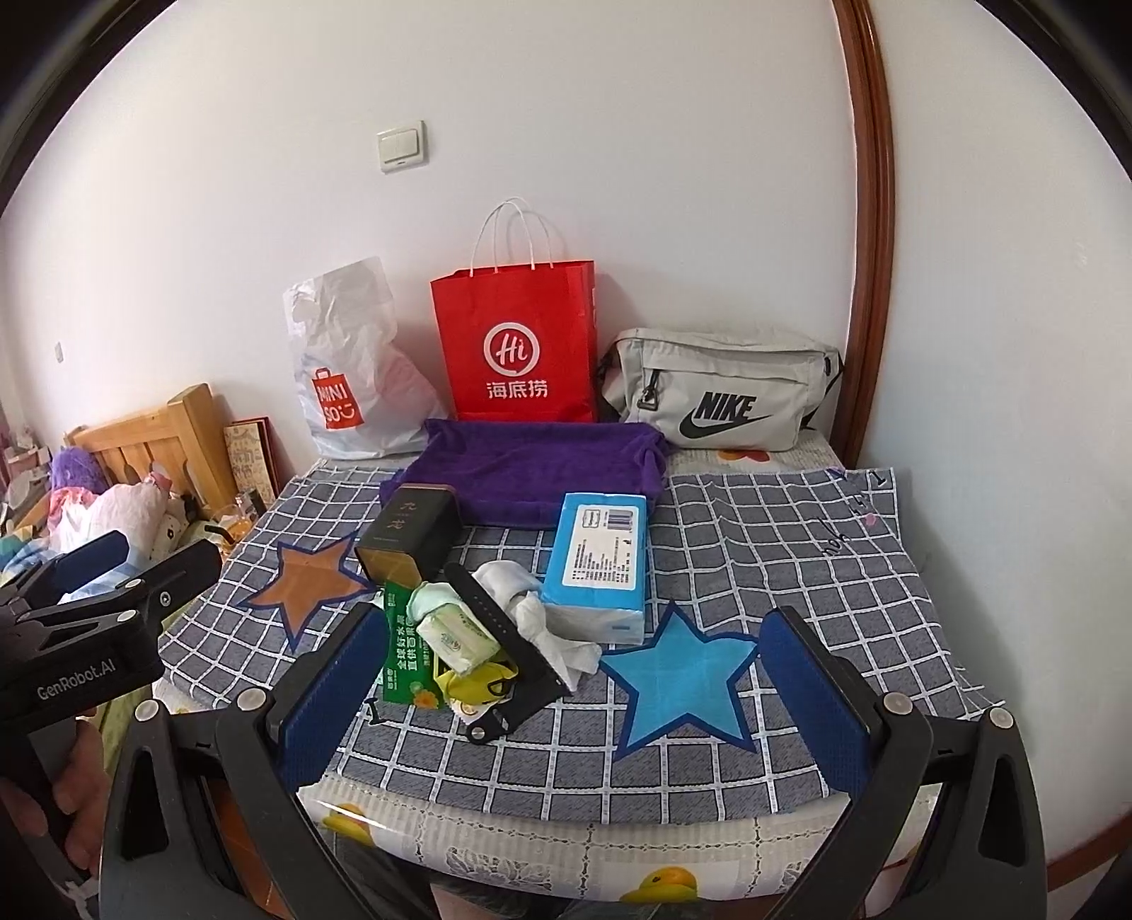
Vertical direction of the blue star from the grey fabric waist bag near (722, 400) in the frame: down
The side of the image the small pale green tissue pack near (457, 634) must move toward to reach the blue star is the right.
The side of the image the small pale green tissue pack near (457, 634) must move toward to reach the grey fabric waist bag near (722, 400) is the right.
